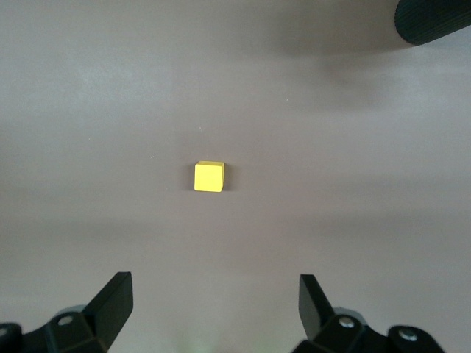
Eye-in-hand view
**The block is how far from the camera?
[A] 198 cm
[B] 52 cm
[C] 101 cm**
B

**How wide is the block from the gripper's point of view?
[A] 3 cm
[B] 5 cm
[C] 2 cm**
B

